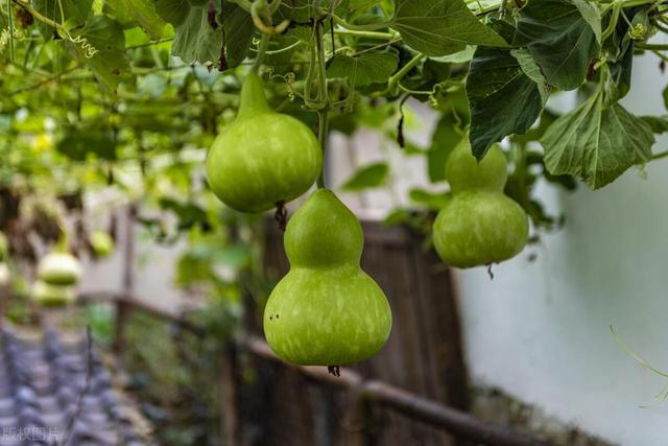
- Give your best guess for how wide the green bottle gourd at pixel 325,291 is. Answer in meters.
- ~0.121 m
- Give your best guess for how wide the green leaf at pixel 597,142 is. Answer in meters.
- ~0.132 m
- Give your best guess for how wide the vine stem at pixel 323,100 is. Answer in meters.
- ~0.009 m
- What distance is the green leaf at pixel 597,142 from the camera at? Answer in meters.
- ~1.579 m
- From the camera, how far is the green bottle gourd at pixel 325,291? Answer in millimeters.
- ~1425 mm
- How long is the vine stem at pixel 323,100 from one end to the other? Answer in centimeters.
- ~17.5 cm
